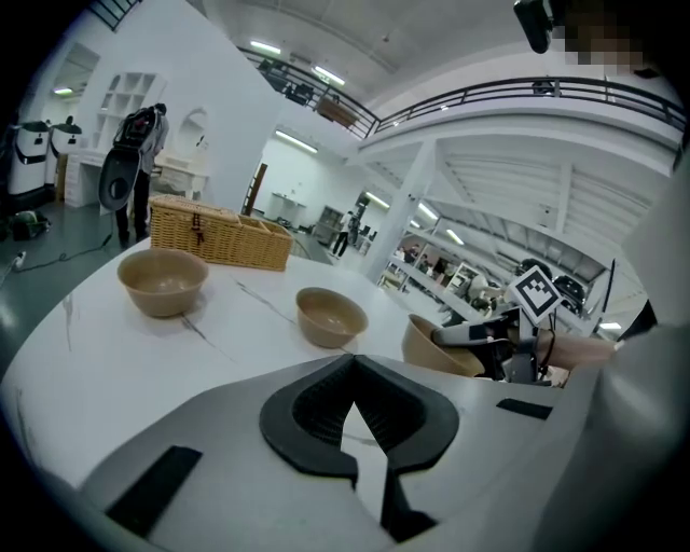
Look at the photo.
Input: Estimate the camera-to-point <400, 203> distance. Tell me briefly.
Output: It's roughly 6.3 feet from the lens.
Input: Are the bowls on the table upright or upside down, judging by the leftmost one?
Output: It is upright.
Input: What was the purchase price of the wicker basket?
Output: The photo cannot show that.
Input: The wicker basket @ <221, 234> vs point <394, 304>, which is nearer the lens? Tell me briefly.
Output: The wicker basket @ <221, 234> is closer to the camera.
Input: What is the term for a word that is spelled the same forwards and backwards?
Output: Such a word is called a palindrome.
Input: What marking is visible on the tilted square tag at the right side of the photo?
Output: The tag bears a black-and-white blocky pattern resembling a fiducial marker.
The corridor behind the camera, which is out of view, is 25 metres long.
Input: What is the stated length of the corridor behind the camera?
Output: The corridor is stated to be 25 metres long.
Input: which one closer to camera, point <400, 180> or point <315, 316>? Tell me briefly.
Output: Point <315, 316> is closest.
